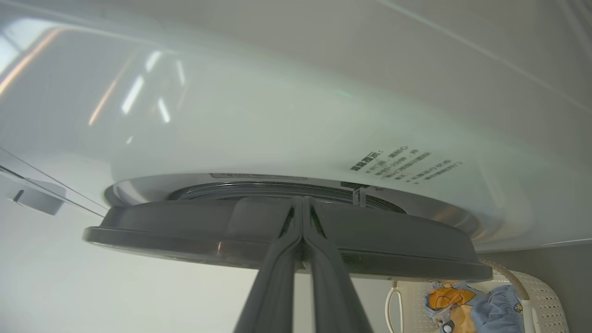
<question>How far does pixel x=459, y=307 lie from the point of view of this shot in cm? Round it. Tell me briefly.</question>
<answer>Pixel x=459, y=307 lies at roughly 43 cm from the camera.</answer>
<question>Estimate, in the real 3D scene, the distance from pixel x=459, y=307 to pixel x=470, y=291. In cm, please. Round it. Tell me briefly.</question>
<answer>The distance of pixel x=459, y=307 from pixel x=470, y=291 is about 4 cm.</answer>
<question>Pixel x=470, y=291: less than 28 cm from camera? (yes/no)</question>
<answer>no</answer>
